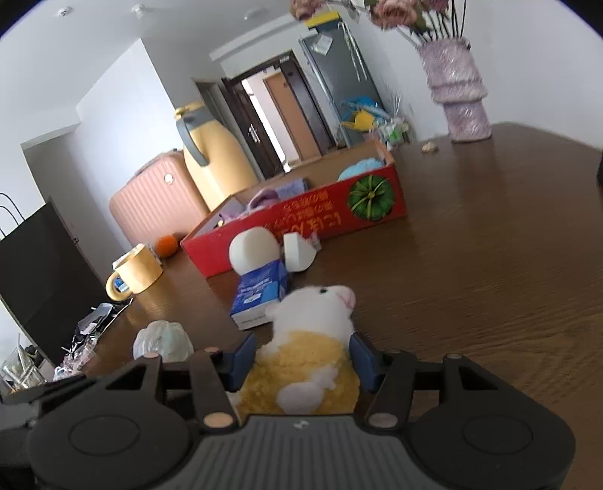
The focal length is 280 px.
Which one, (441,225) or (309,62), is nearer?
(441,225)

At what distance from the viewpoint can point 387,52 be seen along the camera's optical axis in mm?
1448

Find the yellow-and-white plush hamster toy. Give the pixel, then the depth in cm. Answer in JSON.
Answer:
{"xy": [315, 339], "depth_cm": 14.3}

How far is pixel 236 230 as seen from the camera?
1.239 feet

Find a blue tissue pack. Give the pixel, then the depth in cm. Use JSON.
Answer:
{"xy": [260, 294], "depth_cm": 27.3}

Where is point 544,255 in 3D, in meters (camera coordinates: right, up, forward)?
(0.211, 0.013, 0.177)

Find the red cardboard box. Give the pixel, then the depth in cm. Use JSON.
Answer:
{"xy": [320, 215], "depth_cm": 34.9}

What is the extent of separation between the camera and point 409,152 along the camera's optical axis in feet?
1.900

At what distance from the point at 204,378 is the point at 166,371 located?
0.024 meters

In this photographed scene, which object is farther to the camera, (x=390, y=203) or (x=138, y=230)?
(x=138, y=230)

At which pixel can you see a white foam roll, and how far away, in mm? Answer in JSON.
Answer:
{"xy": [253, 251], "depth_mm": 330}

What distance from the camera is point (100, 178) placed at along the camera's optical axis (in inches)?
113.47

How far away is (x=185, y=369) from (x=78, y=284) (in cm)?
69.1

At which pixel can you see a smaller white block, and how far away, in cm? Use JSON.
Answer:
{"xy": [298, 251], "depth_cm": 31.7}

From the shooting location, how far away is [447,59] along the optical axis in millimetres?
398

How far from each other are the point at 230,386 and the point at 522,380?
0.522 feet

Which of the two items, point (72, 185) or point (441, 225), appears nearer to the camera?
point (441, 225)

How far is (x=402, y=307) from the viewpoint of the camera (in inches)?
8.47

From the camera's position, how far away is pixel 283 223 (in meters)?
0.363

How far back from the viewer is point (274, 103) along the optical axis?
4400mm

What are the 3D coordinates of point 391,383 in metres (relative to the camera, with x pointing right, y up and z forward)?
(0.027, -0.034, 0.078)

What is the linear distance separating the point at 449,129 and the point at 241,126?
414.7cm
